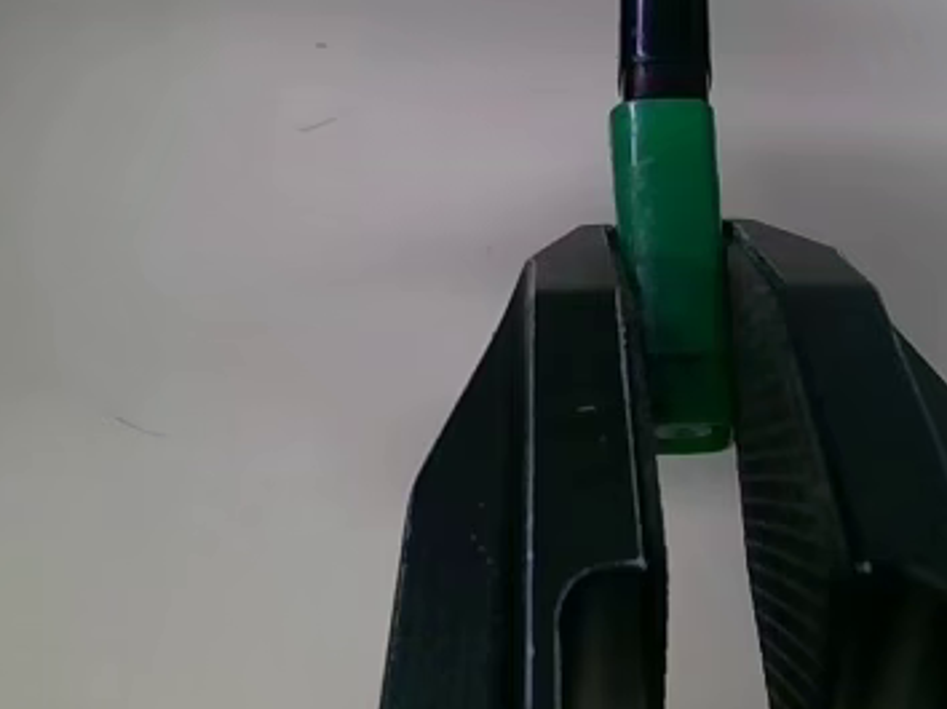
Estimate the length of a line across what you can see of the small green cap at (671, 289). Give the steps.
Actual size ≈ 3.2 cm
Edge pixels: (661, 101), (681, 454)
Size in pixels = sqrt((681 - 661)^2 + (454 - 101)^2) = 354 px
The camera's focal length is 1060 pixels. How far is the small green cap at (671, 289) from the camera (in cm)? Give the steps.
Depth = focal length * actual size / size in pixels = 1060 * 3.2 / 354 = 9.6 cm
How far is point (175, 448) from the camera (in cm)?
18.6
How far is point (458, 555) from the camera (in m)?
0.062
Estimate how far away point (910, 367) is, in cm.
7.0
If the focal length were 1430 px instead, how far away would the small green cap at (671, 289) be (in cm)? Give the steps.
Depth = focal length * actual size / size in pixels = 1430 * 3.2 / 354 = 12.9 cm
